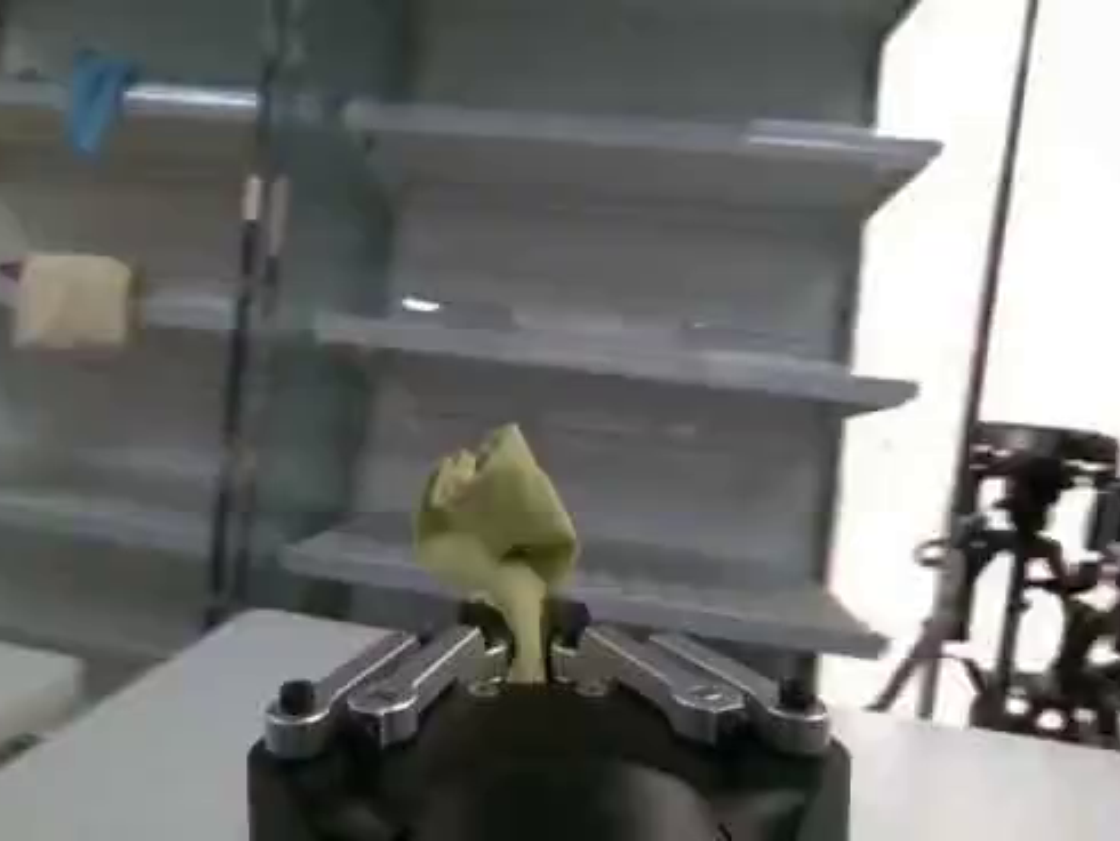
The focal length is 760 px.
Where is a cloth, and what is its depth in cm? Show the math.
Location: (72, 314)
Edge pixels: (17, 301), (129, 301)
Apparent span = 129 − 17 = 112 px
Real span ≈ 18.8 cm
Depth = focal length × real span ÷ apparent span = 760 × 18.8 ÷ 112 = 127.6 cm
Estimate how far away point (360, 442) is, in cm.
151.4
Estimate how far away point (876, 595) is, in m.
1.44
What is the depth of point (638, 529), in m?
1.46
